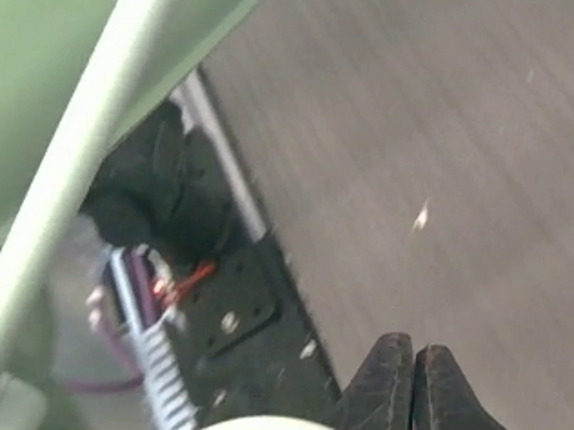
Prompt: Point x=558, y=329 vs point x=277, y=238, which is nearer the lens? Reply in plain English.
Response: Pretty sure it's point x=558, y=329.

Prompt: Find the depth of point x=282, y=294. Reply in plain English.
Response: That's 22.2 inches.

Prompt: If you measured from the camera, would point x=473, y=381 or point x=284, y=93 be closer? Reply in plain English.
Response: Closer: point x=473, y=381

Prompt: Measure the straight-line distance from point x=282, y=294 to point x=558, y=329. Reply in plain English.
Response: It comes to 7.8 inches.

